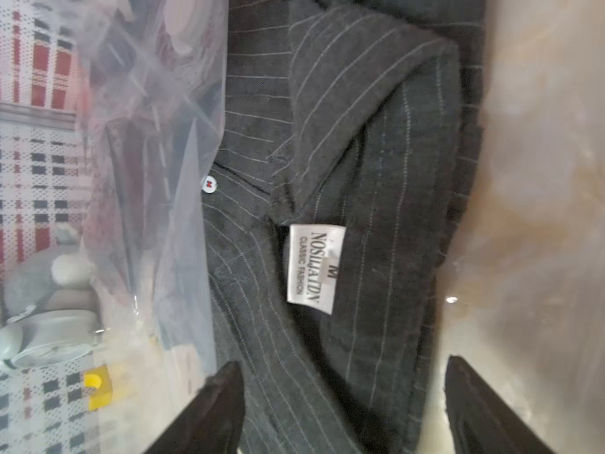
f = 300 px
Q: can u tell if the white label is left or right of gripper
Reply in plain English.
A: Looks like left.
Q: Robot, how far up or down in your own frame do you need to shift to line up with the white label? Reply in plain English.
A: 0.5 centimeters up in the tool frame.
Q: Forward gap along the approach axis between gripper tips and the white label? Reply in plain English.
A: 5.1 centimeters.
